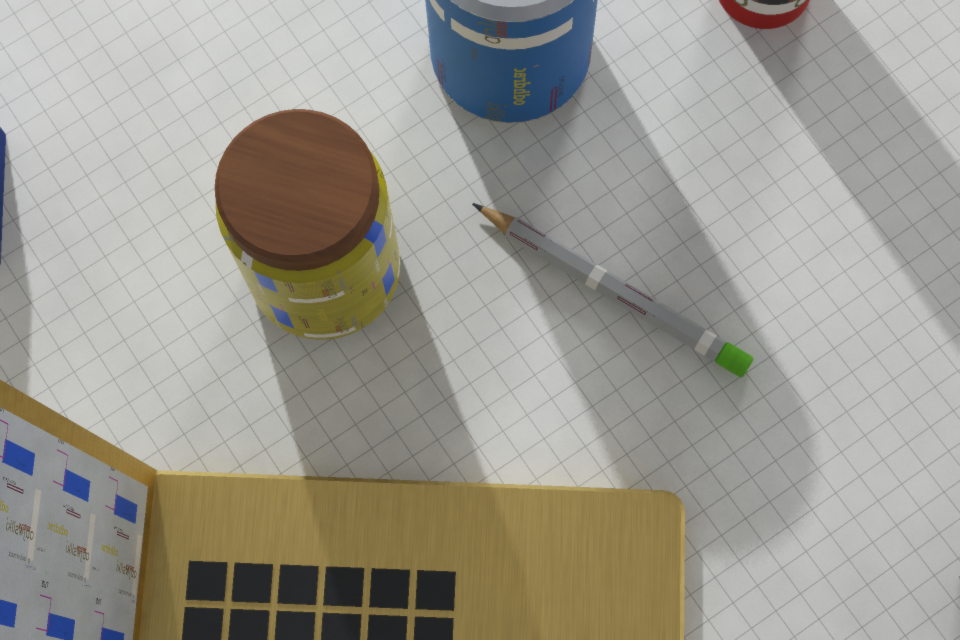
**Question:** camera distance: the pencil seen at column 620, row 292 less than the jar seen at column 308, row 223?
**Answer:** No.

**Question:** Tell me the distance from the camera to the spot at pixel column 952, row 390. Roughly is fine.
**Answer:** About 70 cm.

**Question:** Judging from the image, how far is the spot at pixel column 952, row 390 from the spot at pixel column 294, row 98? Roughly is fine.
**Answer:** About 32 cm.

**Question:** Give the depth of the spot at pixel column 681, row 37 relative to the camera. Roughly is fine.
**Answer:** About 75 cm.

**Question:** camera to the spot at pixel column 294, row 98 distance pls
Roughly is fine.
**Answer:** About 74 cm.

